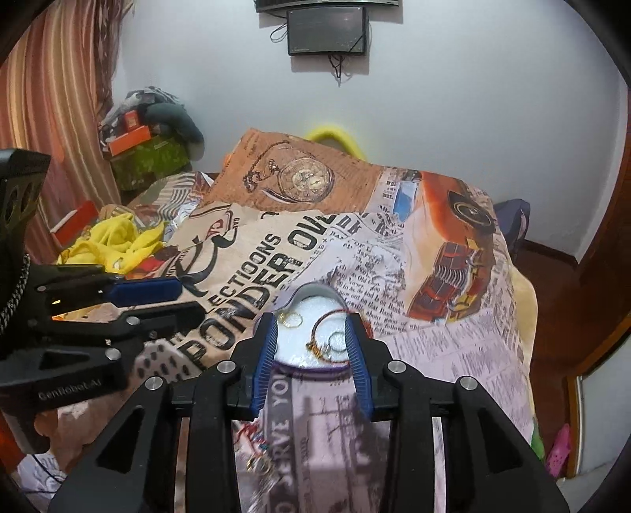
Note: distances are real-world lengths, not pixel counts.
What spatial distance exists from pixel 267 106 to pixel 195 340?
138.9 cm

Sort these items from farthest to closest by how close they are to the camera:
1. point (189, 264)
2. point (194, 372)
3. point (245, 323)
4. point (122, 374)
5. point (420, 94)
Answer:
1. point (420, 94)
2. point (189, 264)
3. point (245, 323)
4. point (194, 372)
5. point (122, 374)

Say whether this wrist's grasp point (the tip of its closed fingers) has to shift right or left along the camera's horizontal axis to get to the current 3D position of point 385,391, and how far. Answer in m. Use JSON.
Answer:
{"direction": "right", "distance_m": 0.024}

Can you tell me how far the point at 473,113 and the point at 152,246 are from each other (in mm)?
1479

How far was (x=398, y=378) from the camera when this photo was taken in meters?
0.07

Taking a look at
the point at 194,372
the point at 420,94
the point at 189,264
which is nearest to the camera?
the point at 194,372

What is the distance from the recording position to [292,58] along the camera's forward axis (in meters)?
0.97

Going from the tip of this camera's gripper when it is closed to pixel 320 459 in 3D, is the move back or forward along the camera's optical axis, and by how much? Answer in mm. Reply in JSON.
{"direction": "forward", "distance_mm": 24}

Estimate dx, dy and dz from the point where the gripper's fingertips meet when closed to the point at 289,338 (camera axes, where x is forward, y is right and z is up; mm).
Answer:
(104, -19, -41)

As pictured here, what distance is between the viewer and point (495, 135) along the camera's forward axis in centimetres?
88.7

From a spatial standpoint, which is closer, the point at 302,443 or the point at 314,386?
the point at 302,443

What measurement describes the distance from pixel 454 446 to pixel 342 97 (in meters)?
1.38

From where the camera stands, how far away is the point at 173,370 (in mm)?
195

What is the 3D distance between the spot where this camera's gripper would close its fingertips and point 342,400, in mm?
122

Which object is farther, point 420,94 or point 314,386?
point 420,94

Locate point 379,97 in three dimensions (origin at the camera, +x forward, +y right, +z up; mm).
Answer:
(1010, 370, 842)

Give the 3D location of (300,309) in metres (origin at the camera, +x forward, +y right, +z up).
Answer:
(0.259, -0.008, -0.052)

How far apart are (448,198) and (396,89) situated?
0.83 m

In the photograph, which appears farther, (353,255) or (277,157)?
(277,157)

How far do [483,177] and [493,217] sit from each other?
2.884 ft

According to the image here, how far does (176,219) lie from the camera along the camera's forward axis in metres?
0.63

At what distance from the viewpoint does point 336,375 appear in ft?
0.71

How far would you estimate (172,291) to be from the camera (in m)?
0.16

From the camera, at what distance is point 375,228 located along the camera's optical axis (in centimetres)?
42.7

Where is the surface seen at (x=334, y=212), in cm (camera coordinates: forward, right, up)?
(49.5, 5.6, 9.9)

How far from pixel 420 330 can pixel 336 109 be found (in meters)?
1.25

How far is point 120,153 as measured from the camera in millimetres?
1073
